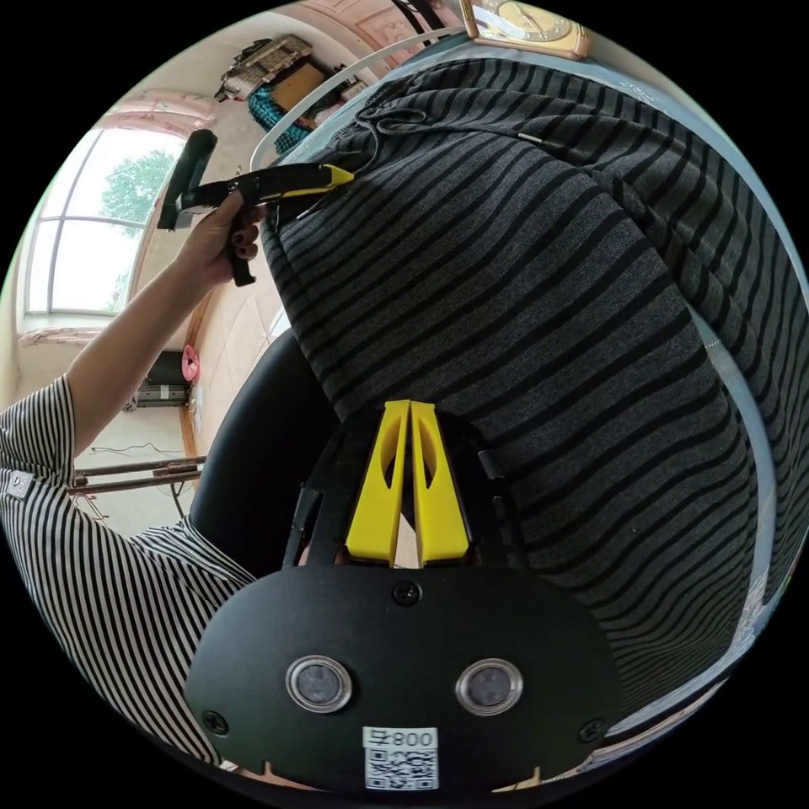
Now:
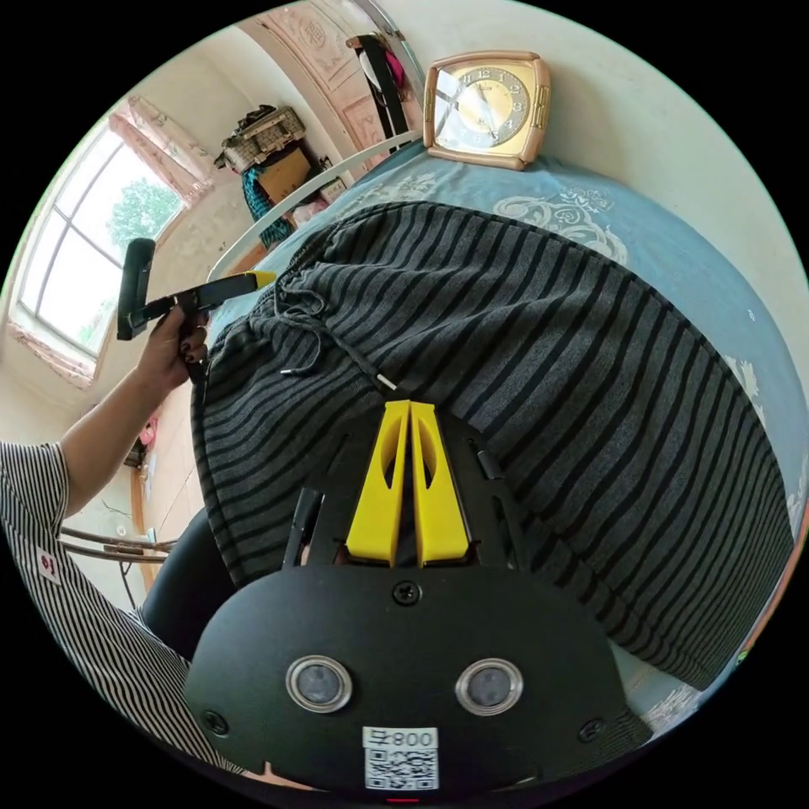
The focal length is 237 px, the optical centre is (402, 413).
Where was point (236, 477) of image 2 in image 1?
[337, 261]
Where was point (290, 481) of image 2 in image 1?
[429, 230]
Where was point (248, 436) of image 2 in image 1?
[351, 220]
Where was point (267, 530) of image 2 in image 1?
[394, 296]
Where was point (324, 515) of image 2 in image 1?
on the gripper
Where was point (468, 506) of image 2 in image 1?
on the gripper
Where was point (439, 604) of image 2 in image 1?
on the gripper
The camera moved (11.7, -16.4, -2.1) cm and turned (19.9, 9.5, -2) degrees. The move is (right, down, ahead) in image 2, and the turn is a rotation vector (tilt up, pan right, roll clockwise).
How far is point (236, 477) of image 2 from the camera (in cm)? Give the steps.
Match in image 1: (337, 261)
Lens distortion: too large to triangulate
Depth by eye ≈ 25.9 cm
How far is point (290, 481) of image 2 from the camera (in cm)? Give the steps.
Match in image 1: (429, 230)
Lens distortion: too large to triangulate
Depth by eye ≈ 23.4 cm
